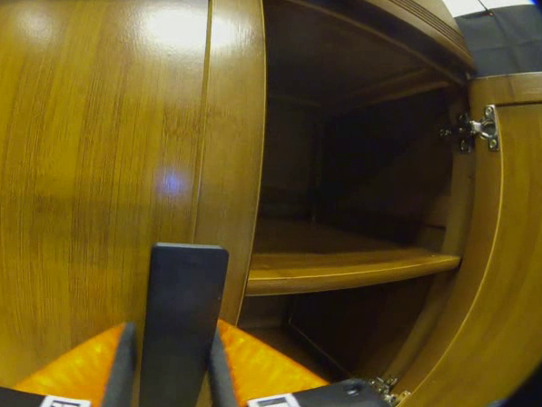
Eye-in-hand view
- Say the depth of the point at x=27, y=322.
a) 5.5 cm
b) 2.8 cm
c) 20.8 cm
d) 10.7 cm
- d
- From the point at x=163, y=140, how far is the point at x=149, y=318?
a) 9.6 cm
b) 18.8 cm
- a
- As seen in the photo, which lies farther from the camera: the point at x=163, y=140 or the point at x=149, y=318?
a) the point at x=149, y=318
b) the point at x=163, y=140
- b
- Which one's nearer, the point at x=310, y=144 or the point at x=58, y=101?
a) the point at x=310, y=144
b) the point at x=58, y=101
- b
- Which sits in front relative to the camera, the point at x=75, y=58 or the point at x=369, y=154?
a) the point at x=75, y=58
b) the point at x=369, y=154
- a
